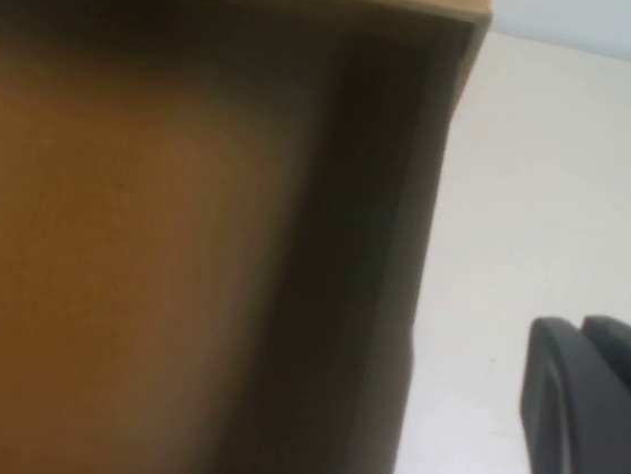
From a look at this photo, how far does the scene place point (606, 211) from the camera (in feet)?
1.914

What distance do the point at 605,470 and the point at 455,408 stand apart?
0.429m

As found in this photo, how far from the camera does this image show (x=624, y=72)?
0.685 m

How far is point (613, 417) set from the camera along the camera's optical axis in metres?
0.077

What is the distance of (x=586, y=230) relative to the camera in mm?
570

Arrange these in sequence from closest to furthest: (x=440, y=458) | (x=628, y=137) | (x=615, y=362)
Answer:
(x=615, y=362) → (x=440, y=458) → (x=628, y=137)

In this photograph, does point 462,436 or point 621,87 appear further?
point 621,87

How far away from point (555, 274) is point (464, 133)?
0.519 feet

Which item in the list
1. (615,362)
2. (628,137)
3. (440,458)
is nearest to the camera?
(615,362)

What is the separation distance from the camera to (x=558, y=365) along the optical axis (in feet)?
0.320

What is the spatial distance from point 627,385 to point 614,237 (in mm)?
525

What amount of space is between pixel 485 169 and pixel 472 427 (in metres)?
0.236

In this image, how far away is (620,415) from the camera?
0.255ft

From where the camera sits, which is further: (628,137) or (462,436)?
(628,137)

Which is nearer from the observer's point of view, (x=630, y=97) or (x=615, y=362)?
(x=615, y=362)

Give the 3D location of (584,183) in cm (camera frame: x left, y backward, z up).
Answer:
(-23.6, -59.9, 4.7)

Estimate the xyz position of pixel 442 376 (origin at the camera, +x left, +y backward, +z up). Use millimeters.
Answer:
(-91, -488, -101)

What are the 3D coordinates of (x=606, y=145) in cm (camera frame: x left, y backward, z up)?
(-26.7, -62.7, 8.4)

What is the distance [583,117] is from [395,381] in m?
0.341

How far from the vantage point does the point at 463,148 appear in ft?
2.008

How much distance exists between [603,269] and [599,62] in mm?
253

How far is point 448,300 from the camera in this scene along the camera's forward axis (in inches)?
20.58

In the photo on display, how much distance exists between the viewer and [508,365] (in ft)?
1.628
